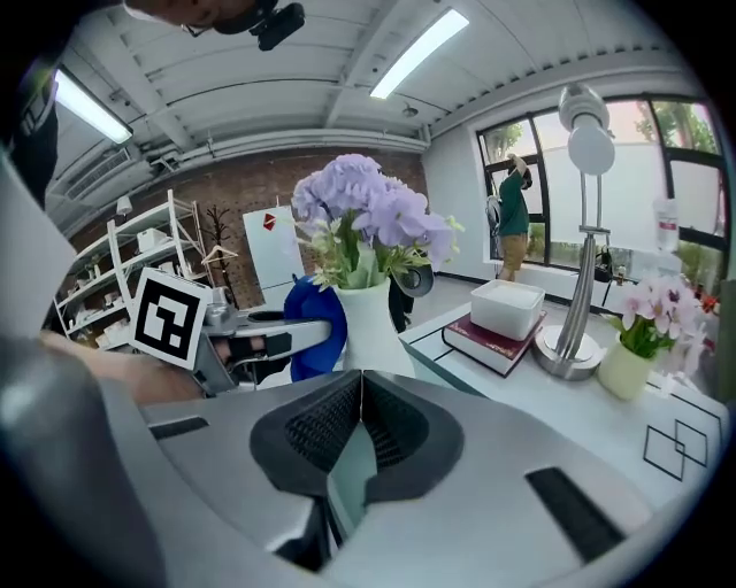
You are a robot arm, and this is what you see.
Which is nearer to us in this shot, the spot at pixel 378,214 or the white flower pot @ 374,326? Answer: The spot at pixel 378,214.
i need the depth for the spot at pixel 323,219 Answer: 11.4 cm.
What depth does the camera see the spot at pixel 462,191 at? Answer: 245.3 cm.
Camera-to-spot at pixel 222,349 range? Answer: 12.4 cm.
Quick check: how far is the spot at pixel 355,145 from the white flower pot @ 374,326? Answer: 311.9 cm.
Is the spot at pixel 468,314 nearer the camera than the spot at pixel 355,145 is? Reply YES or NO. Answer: YES.
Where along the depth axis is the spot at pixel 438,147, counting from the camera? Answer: 247.6 cm.
